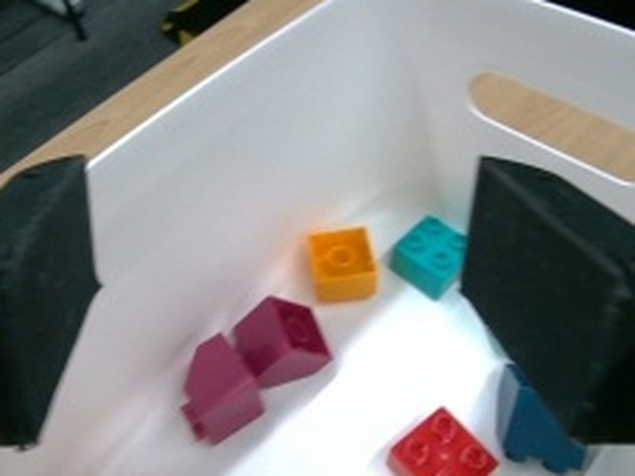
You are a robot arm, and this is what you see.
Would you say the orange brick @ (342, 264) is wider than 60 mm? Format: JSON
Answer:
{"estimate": false}
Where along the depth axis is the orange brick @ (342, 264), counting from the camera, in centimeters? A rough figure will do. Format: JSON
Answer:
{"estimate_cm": 31}
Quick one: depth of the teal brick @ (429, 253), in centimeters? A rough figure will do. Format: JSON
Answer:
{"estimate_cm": 31}
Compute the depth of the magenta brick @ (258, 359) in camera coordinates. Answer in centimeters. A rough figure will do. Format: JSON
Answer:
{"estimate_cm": 28}
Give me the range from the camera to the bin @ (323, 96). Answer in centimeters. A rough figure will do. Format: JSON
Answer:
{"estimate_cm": 27}
